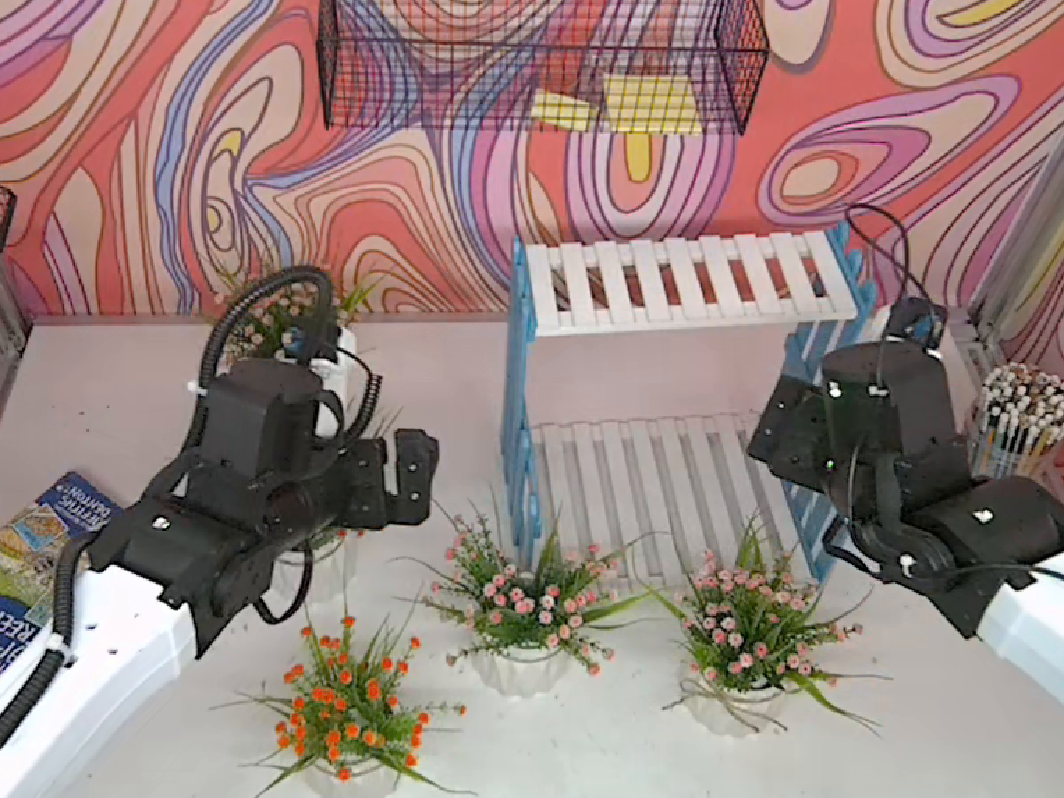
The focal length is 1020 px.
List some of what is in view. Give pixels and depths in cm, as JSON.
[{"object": "yellow sponge", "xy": [630, 109], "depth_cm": 85.0}, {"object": "orange flower pot front", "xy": [340, 727], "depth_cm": 74.9}]
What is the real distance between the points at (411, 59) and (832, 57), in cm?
42.1
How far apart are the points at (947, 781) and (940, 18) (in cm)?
71.5
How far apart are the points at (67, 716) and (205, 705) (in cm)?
30.7
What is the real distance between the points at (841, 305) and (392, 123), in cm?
50.0
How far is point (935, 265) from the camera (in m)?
1.237
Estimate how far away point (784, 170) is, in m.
1.126
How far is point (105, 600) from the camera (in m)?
0.524
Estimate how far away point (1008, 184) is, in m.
1.144
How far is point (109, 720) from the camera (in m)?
0.501
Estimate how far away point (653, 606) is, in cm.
84.6
